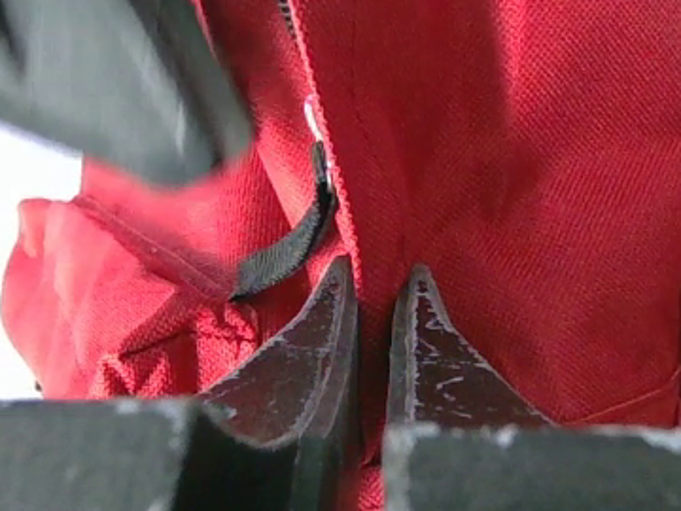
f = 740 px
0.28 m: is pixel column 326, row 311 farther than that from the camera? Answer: No.
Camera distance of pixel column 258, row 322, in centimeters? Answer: Approx. 15.1 cm.
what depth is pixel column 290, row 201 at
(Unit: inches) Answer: Approx. 6.3 in.
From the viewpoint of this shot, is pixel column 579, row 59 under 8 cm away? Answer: No.
